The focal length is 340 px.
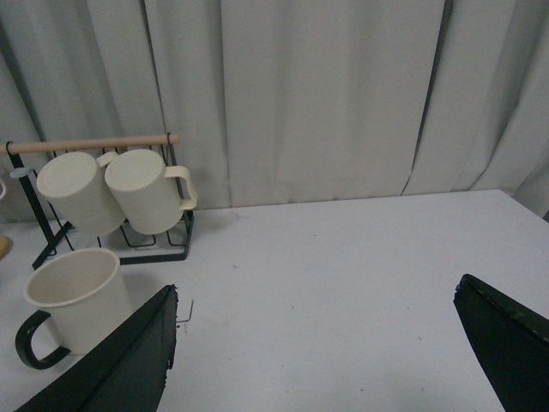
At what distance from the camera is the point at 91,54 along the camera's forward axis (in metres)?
0.471

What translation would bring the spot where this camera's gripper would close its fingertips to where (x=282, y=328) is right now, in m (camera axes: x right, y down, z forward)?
(0.001, 0.119, 0.308)

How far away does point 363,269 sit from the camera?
495 mm

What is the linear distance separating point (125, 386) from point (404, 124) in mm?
578

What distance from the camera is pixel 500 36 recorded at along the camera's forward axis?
1.596 feet

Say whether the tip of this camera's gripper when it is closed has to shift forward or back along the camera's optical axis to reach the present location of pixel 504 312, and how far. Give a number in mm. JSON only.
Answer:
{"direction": "back", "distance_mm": 24}

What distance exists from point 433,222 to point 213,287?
0.393 meters

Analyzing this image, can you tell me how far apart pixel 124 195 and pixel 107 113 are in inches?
6.79

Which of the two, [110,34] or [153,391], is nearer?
[153,391]

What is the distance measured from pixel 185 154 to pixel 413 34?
388mm

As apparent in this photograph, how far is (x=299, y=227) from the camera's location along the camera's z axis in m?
0.595

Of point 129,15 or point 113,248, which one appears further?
point 113,248

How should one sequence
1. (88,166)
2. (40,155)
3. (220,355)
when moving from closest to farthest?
(220,355), (88,166), (40,155)

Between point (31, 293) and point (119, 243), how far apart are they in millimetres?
206

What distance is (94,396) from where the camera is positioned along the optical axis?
66mm

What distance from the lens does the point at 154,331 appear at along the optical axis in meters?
0.086

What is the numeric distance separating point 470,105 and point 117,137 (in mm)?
552

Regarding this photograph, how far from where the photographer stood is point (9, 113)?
19.61 inches

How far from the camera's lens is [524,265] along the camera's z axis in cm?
49.5

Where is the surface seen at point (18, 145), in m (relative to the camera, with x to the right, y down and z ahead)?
(-0.366, -0.092, 0.482)

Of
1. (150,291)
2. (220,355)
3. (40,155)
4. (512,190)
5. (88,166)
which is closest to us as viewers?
(220,355)

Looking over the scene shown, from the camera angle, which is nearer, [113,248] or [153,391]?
[153,391]

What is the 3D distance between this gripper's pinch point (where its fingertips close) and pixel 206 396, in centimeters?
29.8

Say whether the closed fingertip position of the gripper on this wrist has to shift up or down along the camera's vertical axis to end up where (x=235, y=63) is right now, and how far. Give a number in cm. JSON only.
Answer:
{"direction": "up", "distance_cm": 22.8}

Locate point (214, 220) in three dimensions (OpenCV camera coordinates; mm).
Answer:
(-110, 18, 618)

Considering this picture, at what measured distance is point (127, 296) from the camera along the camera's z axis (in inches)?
15.88

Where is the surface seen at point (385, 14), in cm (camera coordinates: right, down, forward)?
(15.2, -26.9, 46.5)
